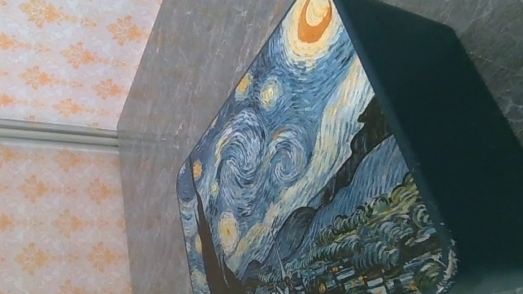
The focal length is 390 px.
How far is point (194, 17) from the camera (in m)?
0.456
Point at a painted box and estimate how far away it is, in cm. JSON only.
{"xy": [350, 188], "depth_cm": 13.5}
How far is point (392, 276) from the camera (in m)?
0.119
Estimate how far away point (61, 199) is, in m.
0.769
